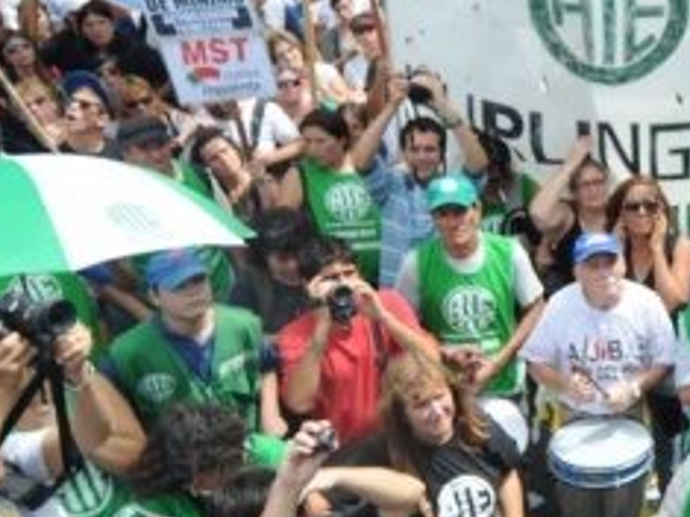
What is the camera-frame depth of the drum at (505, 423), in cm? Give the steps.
Edge pixels: (477, 397), (528, 447)
True span parallel to the image plane ≈ 27.1 cm
Span in the image = √((528 − 477)² + (447 − 397)²) = 71 px
Focal length ≈ 1280 px
Depth = focal length × true span / span in the image = 1280 × 27.1 / 71 = 488.6 cm
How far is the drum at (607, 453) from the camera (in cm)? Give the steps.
Edge pixels: (547, 453), (654, 453)
True span parallel to the image plane ≈ 41.7 cm
Span in the image = 654 − 547 = 107 px
Depth = focal length × true span / span in the image = 1280 × 41.7 / 107 = 498.8 cm
